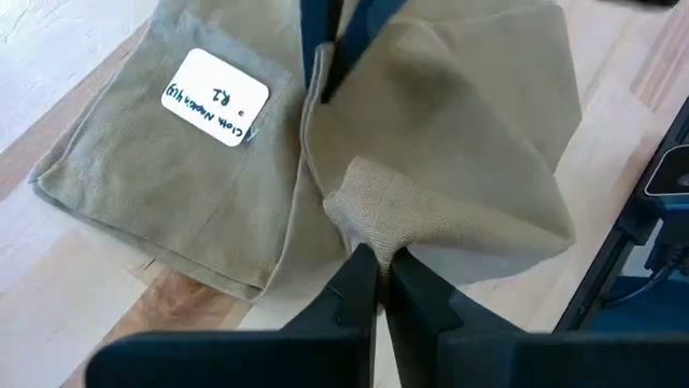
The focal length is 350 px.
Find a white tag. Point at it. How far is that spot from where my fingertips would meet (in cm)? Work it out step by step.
Where the fingertips would meet: pixel (379, 258), depth: about 11.0 cm
White tag: pixel (213, 96), depth: about 18.0 cm
Ahead = object depth - fingertip depth = 18.0 - 11.0 = 7.0 cm
Right of the fingertips: about -8.0 cm
Down from the fingertips: about -7.1 cm
Straight-line distance = sqrt(ahead^2 + right^2 + down^2) = sqrt(7.0^2 + (-8.0)^2 + (-7.1)^2) = 12.8 cm
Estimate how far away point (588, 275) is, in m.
0.222
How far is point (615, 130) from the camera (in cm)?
23.8
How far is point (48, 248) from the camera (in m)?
0.162
